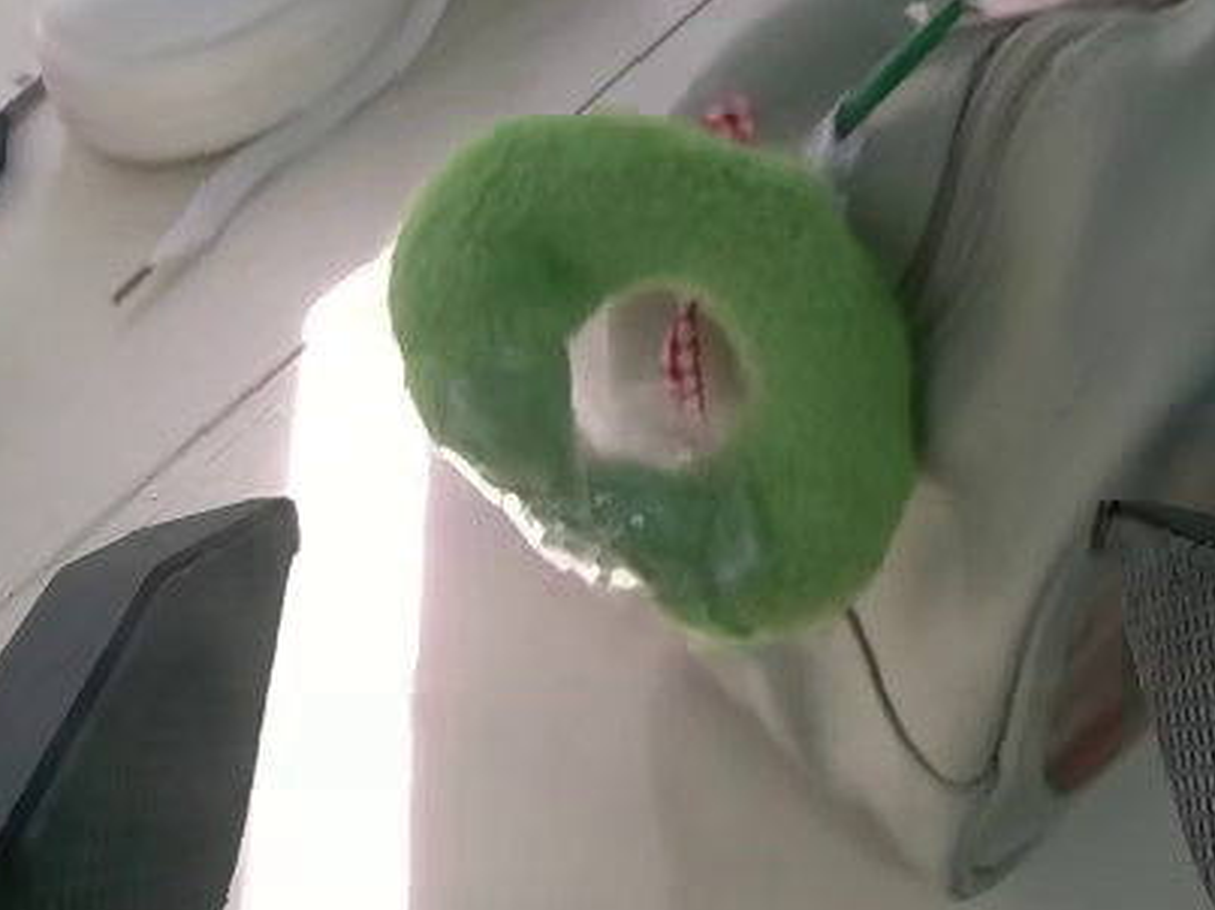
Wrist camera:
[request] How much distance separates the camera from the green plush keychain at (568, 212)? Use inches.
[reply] about 5.4 inches
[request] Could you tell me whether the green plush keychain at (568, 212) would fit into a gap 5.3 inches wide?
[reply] yes
